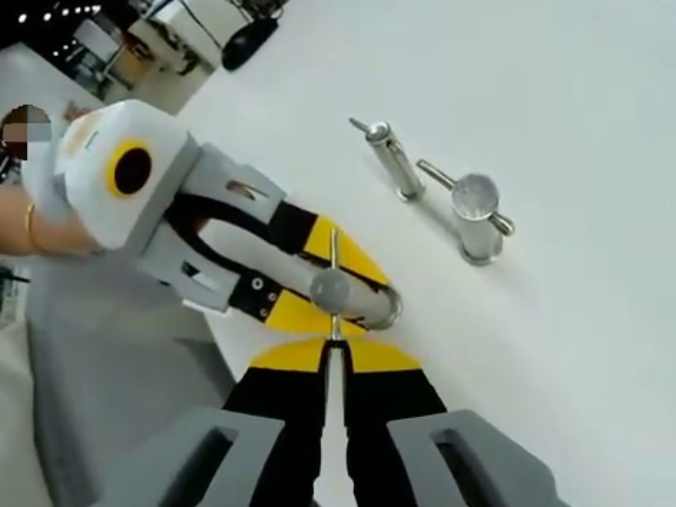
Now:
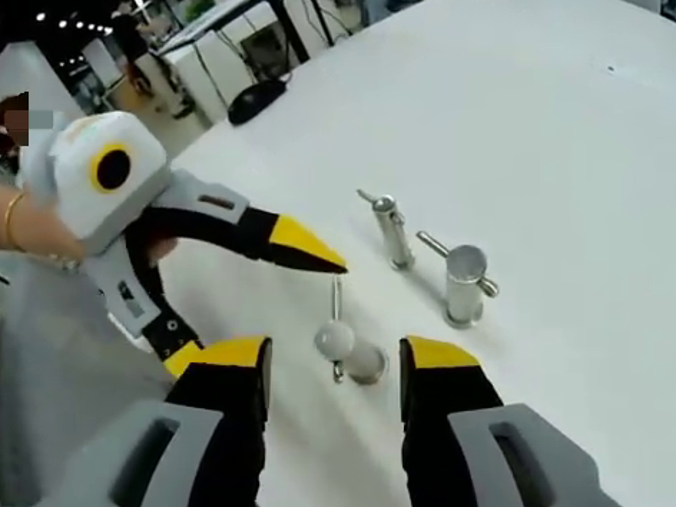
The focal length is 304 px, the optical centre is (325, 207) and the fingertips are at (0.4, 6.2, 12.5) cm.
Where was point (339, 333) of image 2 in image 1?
[334, 283]
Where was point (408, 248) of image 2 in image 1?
[416, 177]
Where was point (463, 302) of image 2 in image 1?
[476, 241]
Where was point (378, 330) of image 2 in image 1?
[390, 269]
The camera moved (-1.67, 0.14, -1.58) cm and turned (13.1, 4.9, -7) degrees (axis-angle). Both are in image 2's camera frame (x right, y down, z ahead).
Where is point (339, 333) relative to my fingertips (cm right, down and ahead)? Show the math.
Match in image 1: (334, 283)
Lens distortion: small
Without the rotation = (334, 283) rotated by (-13.1, -4.9, 7) degrees = (293, 362)
Shift in x = 293 - 339 = -46 px
Pixels from centre = 293 - 325 = -32 px
Depth = (focal length * move right - pixels from centre * move ahead) / shift = (304 * (-1.67) - (-32) * (-1.58)) / (-46) = (-507.68 - 50.56) / (-46) = -558.24 / (-46) = 12.1 cm
Right of the camera ≈ 0.6 cm
Down from the camera ≈ 5.4 cm
From the fingertips = (right, down, depth) - fingertips = (0.6, 5.4, 12.1) - (0.4, 6.2, 12.5) = (0.2, -0.8, -0.4) cm
Between the fingers? yes
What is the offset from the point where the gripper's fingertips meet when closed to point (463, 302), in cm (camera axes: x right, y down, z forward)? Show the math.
Match in image 1: (476, 241)
Lens distortion: too large to triangulate
Depth by eye ≈ 13.6 cm
Right of the camera ≈ 6.9 cm
Down from the camera ≈ 4.8 cm
From the fingertips = (right, down, depth) - fingertips = (6.9, 4.8, 13.6) - (0.4, 6.2, 12.5) = (6.5, -1.4, 1.1) cm
Between the fingers? no
